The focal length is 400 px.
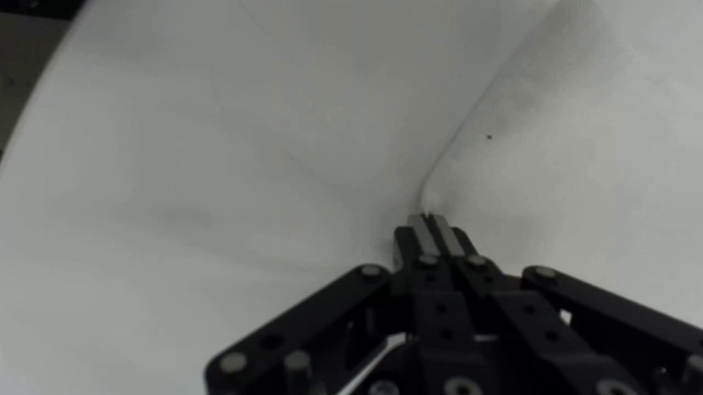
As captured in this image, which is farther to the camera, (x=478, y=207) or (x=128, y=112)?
(x=478, y=207)

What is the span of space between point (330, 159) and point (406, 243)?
0.05 metres

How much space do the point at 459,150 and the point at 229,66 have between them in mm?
105

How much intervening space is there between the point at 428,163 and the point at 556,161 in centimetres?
6.2

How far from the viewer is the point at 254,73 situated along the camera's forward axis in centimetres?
16.2

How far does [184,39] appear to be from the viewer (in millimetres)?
154

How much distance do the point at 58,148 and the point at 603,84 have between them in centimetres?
23.4

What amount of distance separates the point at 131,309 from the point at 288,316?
126 mm

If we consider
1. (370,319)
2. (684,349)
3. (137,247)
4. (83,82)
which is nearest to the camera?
(684,349)

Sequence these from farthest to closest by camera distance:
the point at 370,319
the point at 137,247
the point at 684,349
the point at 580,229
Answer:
the point at 580,229 → the point at 137,247 → the point at 370,319 → the point at 684,349

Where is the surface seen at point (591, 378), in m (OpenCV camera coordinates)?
(0.044, 0.033, 0.075)

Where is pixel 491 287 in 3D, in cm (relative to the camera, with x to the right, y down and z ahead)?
(3.9, 2.5, 11.5)

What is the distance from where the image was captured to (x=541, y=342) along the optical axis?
3.44 inches

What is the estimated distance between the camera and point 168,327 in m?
0.20

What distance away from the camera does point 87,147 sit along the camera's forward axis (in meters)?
0.16

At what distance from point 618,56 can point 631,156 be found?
0.05 meters

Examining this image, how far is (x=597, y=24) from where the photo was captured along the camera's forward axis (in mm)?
172

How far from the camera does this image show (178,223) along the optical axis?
178 mm

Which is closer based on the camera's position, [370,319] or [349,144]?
[370,319]

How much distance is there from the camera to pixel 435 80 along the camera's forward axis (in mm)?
173

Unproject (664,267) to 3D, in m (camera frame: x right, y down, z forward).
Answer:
(0.172, 0.038, 0.223)

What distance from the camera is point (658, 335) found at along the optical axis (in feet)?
0.32

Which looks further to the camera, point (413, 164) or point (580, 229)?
point (580, 229)
